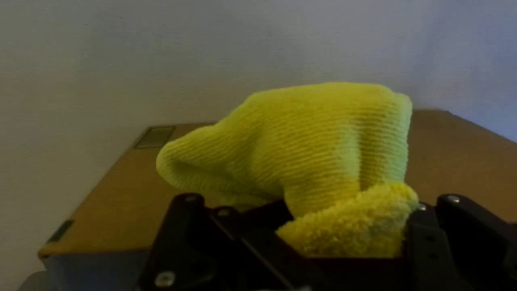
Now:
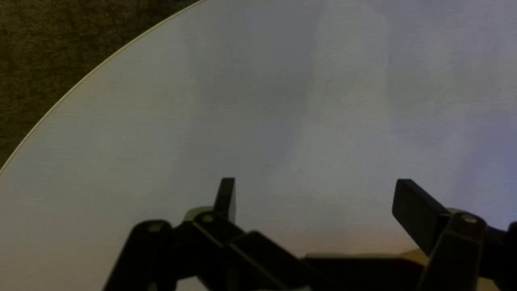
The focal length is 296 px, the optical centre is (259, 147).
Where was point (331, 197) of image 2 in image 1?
[291, 30]
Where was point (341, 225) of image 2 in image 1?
[296, 65]
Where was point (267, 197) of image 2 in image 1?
[227, 15]
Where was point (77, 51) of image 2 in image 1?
out of view
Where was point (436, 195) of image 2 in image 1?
[396, 51]
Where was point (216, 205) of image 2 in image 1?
on the gripper
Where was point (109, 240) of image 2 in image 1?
[69, 31]
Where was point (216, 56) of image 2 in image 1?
out of view
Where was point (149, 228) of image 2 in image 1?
on the gripper
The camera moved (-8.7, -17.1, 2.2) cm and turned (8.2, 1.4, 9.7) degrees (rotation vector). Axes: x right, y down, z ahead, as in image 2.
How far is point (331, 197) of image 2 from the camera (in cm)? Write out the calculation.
In image 1: (291, 30)
Lens distortion: small
Corrected for the turn = (291, 30) rotated by (-8.2, -1.4, -9.7) degrees = (267, 74)
Disparity in y = 74 − 197 = -123 px
Pixels from centre = 74 − 147 = -73 px
Depth = (focal length × move down − pixels from centre × move ahead) ÷ disparity = (296 × (-17.1) − (-73) × 2.2) ÷ (-123) = (-5061.6 − (-160.6)) ÷ (-123) = -4901 ÷ (-123) = 39.8 cm
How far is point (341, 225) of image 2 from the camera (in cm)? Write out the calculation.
In image 1: (296, 65)
Lens distortion: small
Corrected for the turn = (296, 65) rotated by (-8.2, -1.4, -9.7) degrees = (277, 105)
Disparity in y = 105 − 225 = -120 px
Pixels from centre = 105 − 147 = -42 px
Depth = (focal length × move down − pixels from centre × move ahead) ÷ disparity = (296 × (-17.1) − (-42) × 2.2) ÷ (-120) = (-5061.6 − (-92.4)) ÷ (-120) = -4969.2 ÷ (-120) = 41.4 cm
